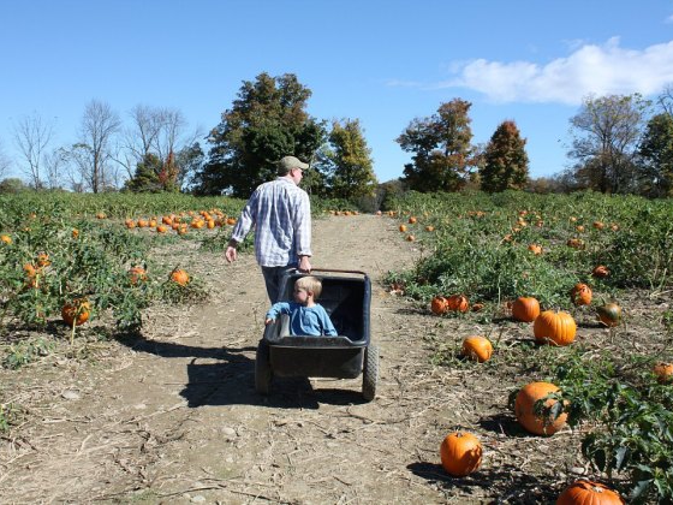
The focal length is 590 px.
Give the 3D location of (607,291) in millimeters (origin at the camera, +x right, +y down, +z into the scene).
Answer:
(3402, 490, 7407)

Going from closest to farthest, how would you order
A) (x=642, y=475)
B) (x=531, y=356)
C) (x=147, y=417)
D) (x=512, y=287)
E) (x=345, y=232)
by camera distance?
(x=642, y=475), (x=147, y=417), (x=531, y=356), (x=512, y=287), (x=345, y=232)

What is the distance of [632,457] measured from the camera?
2.51m

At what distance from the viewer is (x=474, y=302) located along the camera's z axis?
7.17 m

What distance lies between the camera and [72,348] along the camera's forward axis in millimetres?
5304

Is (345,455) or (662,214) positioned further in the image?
(662,214)

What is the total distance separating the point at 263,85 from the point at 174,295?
155ft

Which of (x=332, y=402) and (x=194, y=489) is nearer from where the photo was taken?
(x=194, y=489)

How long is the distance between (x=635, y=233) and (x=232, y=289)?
5.90 metres

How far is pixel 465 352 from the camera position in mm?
5258

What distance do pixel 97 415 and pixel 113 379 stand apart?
71 cm

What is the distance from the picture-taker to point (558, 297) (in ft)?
22.1

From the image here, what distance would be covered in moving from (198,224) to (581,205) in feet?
35.0

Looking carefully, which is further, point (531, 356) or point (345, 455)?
point (531, 356)

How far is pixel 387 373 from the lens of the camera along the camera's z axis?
201 inches

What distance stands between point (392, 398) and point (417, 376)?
20.0 inches

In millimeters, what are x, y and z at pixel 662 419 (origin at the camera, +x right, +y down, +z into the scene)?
(1437, 733, 2601)

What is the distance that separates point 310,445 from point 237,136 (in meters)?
45.7

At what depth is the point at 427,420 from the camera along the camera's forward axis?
4.12 metres

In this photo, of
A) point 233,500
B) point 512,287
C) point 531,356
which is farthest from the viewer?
point 512,287

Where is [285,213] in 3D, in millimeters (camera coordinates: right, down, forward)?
(-440, -336, 5050)

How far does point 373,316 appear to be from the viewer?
703 centimetres

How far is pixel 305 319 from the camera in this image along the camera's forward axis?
14.9ft
